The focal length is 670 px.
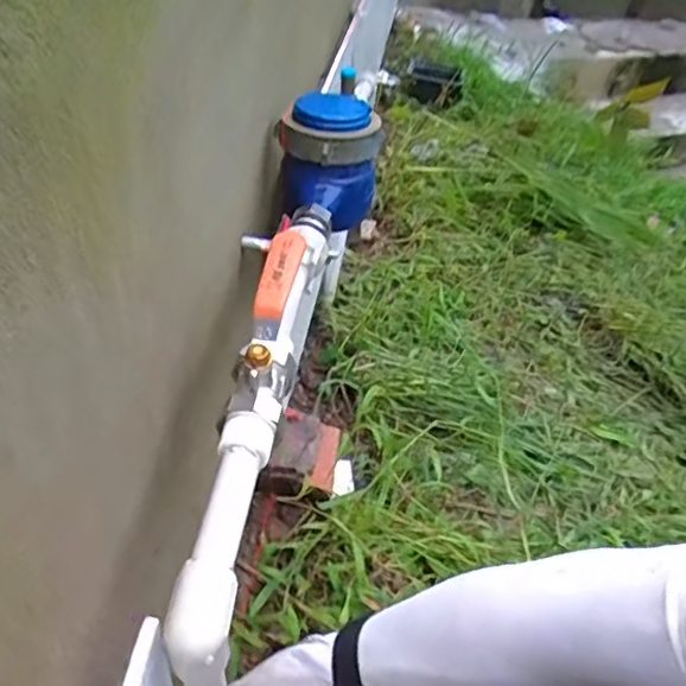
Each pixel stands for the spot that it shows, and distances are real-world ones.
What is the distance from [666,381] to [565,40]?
1.245 meters

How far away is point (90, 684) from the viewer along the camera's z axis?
0.337 meters

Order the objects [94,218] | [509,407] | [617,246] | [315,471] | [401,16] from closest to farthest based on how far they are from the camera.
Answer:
[94,218], [315,471], [509,407], [617,246], [401,16]

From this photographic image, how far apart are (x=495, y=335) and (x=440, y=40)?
0.969 metres

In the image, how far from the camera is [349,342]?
99.6 cm

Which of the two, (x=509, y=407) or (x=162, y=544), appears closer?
(x=162, y=544)

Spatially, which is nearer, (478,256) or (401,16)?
(478,256)

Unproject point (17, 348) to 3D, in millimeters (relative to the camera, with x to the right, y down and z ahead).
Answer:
(-109, 2, 225)

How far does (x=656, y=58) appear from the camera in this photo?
2090mm

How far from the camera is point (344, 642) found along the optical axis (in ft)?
1.478

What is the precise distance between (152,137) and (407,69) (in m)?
1.436

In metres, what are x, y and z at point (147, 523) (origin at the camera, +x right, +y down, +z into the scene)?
(-0.116, 0.108, 0.400)

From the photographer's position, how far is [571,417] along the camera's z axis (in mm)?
1010

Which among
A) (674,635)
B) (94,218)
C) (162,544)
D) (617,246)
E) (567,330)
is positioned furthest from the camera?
(617,246)

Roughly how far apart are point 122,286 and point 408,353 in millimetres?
750

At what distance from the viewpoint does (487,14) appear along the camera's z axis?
1.887m

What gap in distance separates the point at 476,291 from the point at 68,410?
94.0 centimetres

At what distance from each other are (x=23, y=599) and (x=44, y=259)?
0.131 m

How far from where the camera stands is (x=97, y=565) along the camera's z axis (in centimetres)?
33.0

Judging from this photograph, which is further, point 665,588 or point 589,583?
point 589,583

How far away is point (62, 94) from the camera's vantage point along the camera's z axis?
0.227 m

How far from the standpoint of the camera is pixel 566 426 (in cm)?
98.1

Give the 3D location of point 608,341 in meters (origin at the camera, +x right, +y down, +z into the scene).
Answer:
(0.445, -0.003, 1.124)
